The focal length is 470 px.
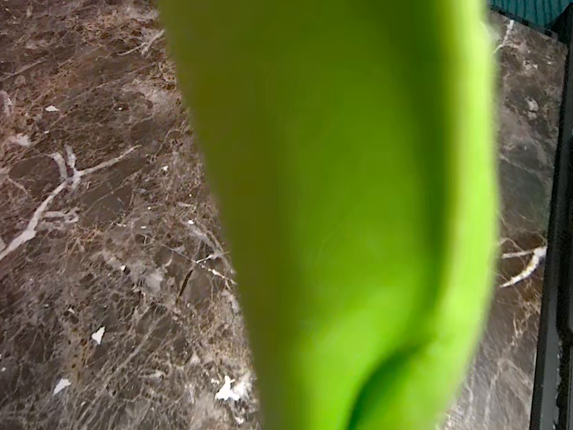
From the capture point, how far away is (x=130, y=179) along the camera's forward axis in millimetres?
340

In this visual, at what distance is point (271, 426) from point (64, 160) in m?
0.303

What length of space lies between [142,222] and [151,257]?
0.024m

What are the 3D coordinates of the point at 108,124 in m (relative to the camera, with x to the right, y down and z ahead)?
(-0.133, -0.066, 0.357)

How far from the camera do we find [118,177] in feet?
1.114

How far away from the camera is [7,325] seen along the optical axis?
289mm

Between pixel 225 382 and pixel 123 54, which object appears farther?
pixel 123 54

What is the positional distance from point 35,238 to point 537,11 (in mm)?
596

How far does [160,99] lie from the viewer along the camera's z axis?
1.229ft

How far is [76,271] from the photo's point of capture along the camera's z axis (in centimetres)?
30.7

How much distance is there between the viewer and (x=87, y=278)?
0.307 m

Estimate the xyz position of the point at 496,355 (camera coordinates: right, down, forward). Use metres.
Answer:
(0.141, 0.085, 0.326)

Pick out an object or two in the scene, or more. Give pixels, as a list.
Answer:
- big green leaf (306,91)

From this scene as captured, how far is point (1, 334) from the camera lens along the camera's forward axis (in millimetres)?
286

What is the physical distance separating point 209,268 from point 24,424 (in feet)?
0.392

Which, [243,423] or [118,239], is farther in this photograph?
[118,239]

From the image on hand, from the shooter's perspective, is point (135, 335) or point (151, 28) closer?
point (135, 335)

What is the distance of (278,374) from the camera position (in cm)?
9.6
